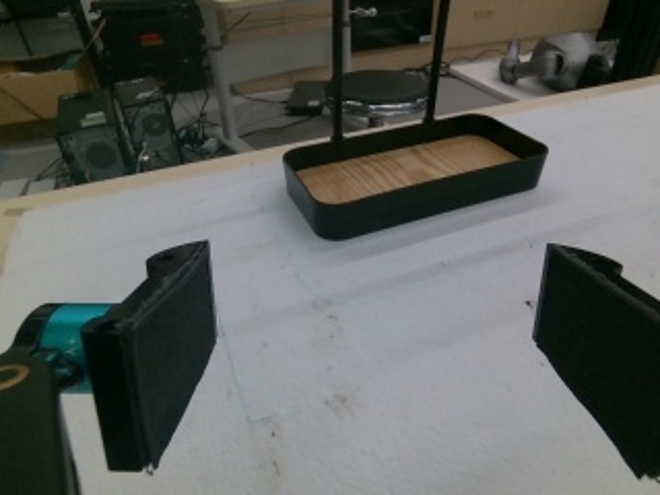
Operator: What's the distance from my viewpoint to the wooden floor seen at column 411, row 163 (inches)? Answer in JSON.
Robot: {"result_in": 15.3}
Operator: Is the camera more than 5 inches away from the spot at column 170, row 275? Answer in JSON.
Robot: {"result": false}
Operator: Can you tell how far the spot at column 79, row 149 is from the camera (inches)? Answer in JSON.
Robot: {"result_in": 53.2}
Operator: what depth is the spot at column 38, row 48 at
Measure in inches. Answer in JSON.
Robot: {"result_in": 104.1}
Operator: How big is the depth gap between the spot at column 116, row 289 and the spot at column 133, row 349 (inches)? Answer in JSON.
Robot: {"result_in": 8.8}
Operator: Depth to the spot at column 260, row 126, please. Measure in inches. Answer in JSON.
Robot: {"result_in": 87.7}
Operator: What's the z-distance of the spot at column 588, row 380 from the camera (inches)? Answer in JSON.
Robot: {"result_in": 3.3}
